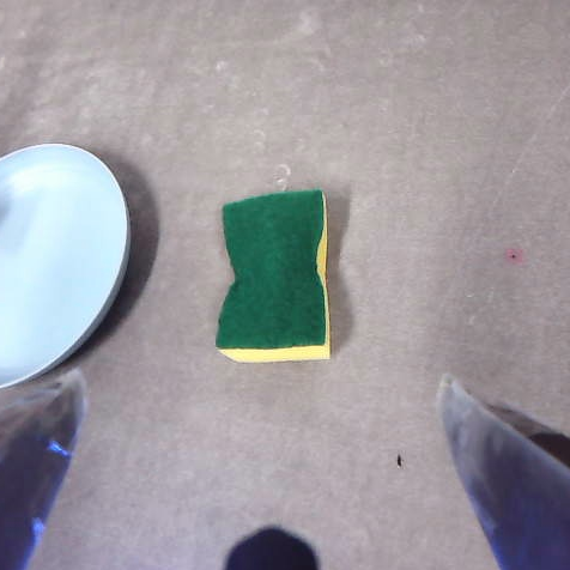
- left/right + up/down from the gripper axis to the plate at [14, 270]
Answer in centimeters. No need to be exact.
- You'd move 20 cm left and 7 cm down.
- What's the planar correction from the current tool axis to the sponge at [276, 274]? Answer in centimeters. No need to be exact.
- Shift 1 cm right and 4 cm down.
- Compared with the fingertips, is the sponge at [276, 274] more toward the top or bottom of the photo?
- The sponge at [276, 274] is closer to the top edge than the fingertips.
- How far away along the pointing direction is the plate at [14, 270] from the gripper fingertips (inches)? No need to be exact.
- Something like 11 in.
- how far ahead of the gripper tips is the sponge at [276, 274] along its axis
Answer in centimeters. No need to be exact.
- Still 18 cm.
